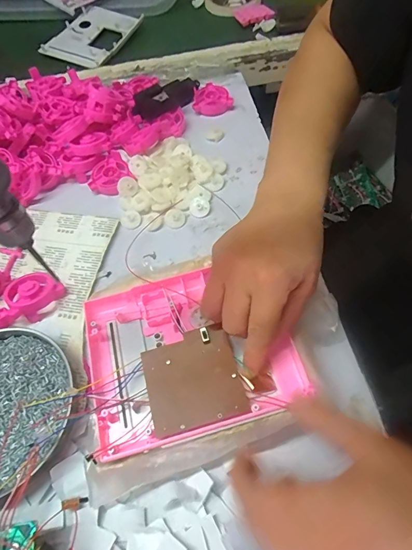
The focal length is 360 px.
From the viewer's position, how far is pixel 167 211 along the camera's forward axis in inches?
16.15

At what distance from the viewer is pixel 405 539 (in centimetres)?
17.1

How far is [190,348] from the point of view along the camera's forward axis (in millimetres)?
296

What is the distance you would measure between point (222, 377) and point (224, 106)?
379 mm

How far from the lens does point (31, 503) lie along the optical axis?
0.276m

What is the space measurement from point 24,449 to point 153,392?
0.395 feet

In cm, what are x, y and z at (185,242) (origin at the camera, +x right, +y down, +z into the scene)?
(-2.3, -3.6, 39.5)

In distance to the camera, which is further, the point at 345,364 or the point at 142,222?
the point at 142,222

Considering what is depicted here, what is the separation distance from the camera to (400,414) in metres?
0.320

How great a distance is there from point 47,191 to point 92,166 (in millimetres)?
65

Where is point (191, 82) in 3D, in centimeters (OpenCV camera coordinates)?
(-2.1, -26.8, 50.1)

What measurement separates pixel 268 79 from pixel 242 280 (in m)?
0.454

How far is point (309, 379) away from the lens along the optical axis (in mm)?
275

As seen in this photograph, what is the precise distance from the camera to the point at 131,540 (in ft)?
0.855

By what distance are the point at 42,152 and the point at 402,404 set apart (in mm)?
481

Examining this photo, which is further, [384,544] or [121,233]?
[121,233]

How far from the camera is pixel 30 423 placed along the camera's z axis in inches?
11.98

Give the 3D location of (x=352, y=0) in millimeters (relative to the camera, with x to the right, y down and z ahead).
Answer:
(127, -237, 311)

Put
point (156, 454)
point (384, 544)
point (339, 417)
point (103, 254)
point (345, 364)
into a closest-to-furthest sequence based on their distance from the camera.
point (384, 544), point (339, 417), point (156, 454), point (345, 364), point (103, 254)

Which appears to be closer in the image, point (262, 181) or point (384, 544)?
point (384, 544)

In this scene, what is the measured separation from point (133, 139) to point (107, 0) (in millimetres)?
380

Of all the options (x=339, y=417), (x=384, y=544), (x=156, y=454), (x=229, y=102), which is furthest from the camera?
(x=229, y=102)

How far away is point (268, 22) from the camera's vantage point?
0.586m
